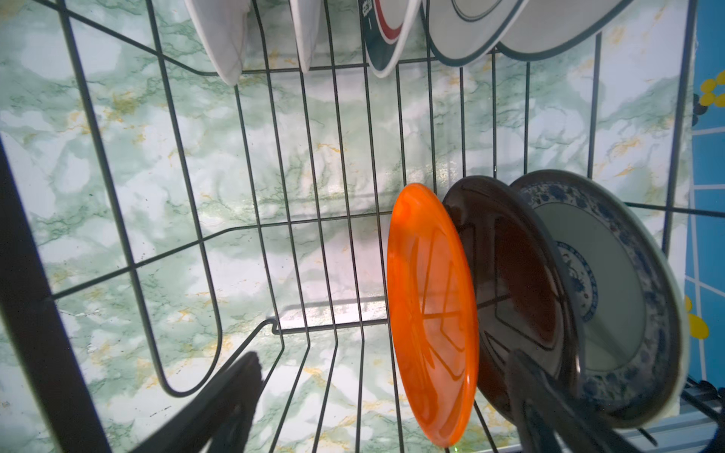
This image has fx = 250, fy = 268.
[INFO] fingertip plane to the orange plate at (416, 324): 0.070 metres.
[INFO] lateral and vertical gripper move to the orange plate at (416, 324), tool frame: Right 0.028 metres, down 0.056 metres.
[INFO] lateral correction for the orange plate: Right.
